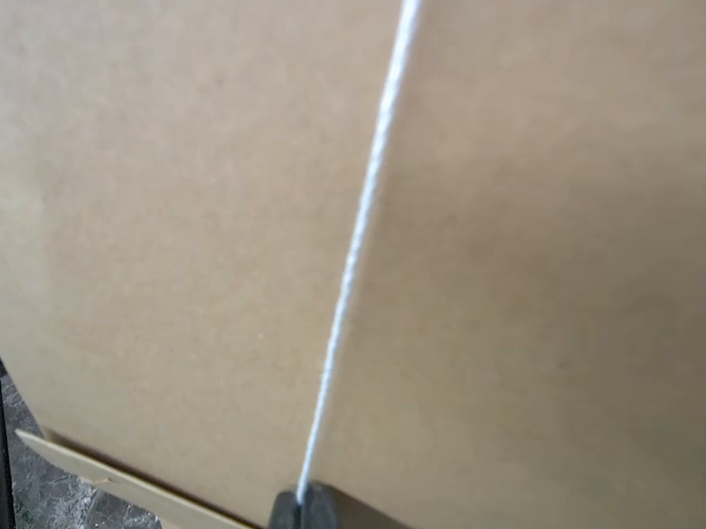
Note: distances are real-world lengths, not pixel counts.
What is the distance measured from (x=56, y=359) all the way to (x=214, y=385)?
2.01 inches

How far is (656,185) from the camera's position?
1.95 inches

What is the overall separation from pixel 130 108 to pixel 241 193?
0.022m

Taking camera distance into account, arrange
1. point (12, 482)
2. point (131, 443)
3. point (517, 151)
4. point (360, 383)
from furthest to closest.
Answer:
1. point (12, 482)
2. point (131, 443)
3. point (360, 383)
4. point (517, 151)

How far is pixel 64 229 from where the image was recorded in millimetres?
75

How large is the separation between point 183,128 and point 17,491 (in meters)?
0.492

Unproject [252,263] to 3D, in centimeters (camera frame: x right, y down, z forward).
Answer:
(-1.8, 0.0, 6.8)

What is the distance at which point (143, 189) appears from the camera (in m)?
0.067

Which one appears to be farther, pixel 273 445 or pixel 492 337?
pixel 273 445

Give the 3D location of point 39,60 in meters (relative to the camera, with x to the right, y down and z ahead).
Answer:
(-0.051, -0.031, 0.059)

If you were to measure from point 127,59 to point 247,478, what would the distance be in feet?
0.290

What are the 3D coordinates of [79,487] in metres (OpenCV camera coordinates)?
(-0.269, 0.205, 0.348)

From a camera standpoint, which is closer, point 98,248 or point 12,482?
point 98,248

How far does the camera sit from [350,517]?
0.089 meters

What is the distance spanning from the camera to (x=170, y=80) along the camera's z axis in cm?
5.7

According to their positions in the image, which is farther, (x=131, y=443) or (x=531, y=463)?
(x=131, y=443)

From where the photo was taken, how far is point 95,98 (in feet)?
0.200

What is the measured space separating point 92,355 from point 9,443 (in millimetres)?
483

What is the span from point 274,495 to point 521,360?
0.068m

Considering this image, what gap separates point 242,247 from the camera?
0.067 metres

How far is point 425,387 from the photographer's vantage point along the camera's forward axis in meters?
0.069

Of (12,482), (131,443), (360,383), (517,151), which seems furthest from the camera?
(12,482)

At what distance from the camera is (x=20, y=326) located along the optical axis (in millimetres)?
94
